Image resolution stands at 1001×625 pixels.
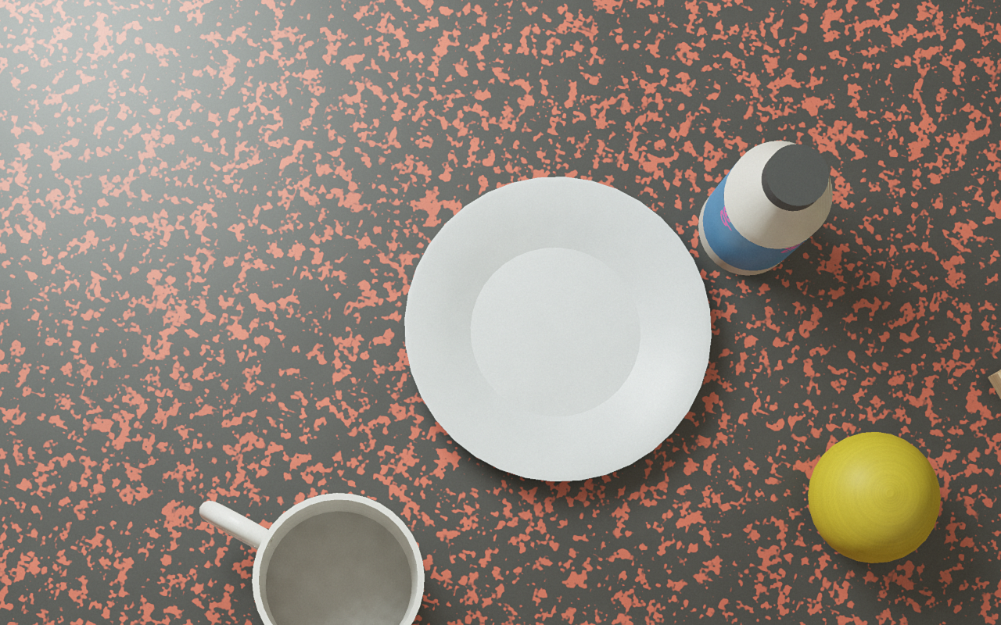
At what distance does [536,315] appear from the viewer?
1154 mm

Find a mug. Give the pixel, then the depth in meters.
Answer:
(330, 562), 1.127 meters

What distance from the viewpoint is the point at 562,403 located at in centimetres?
114.8

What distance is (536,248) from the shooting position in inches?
45.63

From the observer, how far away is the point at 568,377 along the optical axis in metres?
1.150

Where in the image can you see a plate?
(557, 329)

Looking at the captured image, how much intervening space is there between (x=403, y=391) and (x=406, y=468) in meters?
0.040

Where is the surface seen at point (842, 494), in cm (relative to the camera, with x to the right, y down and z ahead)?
(17.0, 9.1, 109.6)

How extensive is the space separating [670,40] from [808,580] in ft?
0.975

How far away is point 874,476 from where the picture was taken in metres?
1.092

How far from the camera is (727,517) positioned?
1.149m

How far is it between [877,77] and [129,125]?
402 mm

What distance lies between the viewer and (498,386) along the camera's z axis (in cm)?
114.7

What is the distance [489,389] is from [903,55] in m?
0.291

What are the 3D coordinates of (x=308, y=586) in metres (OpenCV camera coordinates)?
(-0.098, 0.140, 1.125)

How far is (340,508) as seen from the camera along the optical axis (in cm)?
110.5
